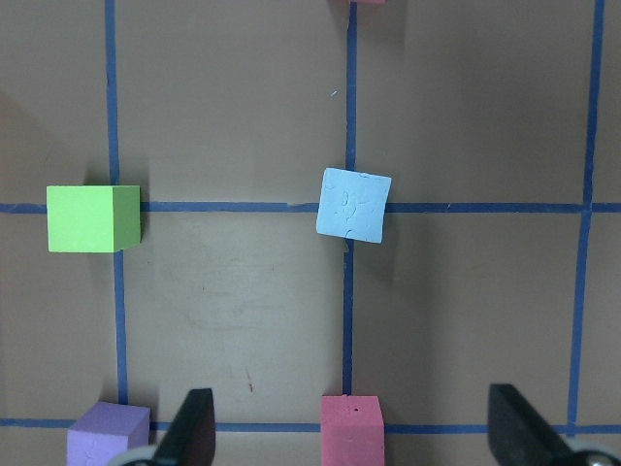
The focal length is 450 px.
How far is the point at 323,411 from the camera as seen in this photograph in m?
0.40

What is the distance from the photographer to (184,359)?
0.41 m

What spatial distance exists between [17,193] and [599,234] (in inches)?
20.14

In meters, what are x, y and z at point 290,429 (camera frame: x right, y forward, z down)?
(-0.022, 0.414, 0.182)

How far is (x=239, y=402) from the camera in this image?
16.26 inches

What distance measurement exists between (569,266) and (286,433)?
0.970 ft

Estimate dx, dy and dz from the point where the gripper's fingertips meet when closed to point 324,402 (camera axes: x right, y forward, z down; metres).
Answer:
(-0.003, 0.247, 0.096)

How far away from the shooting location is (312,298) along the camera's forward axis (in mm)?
402

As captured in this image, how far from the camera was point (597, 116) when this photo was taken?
38.1cm

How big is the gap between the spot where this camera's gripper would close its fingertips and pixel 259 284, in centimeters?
24.9

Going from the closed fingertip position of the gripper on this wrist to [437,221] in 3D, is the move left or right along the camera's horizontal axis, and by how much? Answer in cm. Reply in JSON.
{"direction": "right", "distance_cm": 9.5}

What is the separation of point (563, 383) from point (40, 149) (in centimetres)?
51.0

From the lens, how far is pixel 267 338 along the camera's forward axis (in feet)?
1.34

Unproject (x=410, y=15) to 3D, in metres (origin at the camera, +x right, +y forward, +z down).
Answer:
(0.080, 0.373, -0.181)

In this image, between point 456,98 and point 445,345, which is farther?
point 445,345

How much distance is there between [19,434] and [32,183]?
0.767 feet

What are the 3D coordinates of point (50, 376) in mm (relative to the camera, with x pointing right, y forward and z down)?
(-242, 410, 132)

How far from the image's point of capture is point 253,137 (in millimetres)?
385

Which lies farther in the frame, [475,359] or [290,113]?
[475,359]

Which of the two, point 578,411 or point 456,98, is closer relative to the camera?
point 456,98

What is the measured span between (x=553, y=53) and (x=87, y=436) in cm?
51.8

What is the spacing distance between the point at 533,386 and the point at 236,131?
0.35 m

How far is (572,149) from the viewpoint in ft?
1.26

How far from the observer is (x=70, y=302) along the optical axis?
1.324ft

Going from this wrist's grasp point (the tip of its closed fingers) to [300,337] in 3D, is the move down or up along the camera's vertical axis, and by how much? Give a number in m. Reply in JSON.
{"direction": "down", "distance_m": 0.037}
